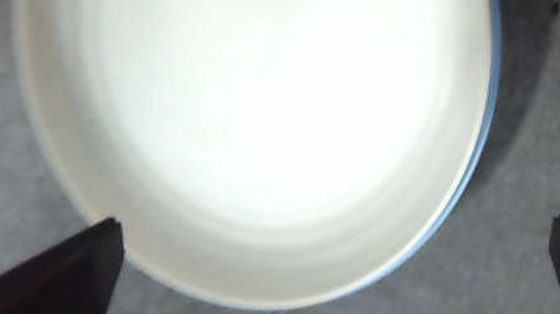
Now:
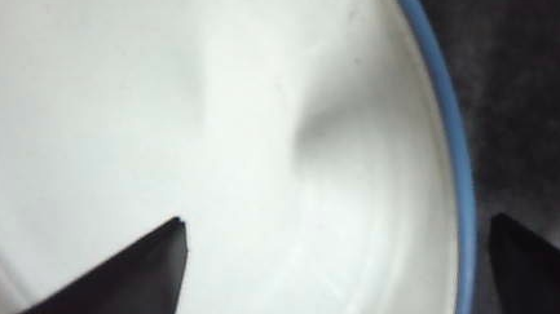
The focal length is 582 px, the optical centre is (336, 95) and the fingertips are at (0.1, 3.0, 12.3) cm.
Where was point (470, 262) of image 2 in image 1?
[495, 87]
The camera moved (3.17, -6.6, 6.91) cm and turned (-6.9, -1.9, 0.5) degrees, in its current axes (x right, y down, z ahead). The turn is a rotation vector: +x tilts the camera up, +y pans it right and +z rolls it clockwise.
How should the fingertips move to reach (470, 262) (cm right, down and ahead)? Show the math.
Match in image 1: (495, 87)
Lens distortion: small
Corrected for the turn = (495, 87) rotated by (6.9, 1.9, -0.5) degrees = (517, 15)
Disparity in y = 15 − 262 = -247 px
Pixels from centre = 15 − 95 = -80 px
Depth = (focal length × move down − pixels from centre × move ahead) ÷ disparity = (582 × (-6.6) − (-80) × 6.91) ÷ (-247) = (-3841.2 − (-552.8)) ÷ (-247) = -3288.4 ÷ (-247) = 13.3 cm
Right of the camera = (x − centre x) × depth ÷ focal length = (470 − 336) × 13.3 ÷ 582 = 3.1 cm
Down from the camera = (y − centre y) × depth ÷ focal length = (262 − 95) × 13.3 ÷ 582 = 3.8 cm
Offset = (right, down, depth) − fingertips = (3.1, 3.8, 13.3) − (0.1, 3.0, 12.3) = (3.0, 0.8, 1.0) cm
Would closing now pinch that exact spot? maybe
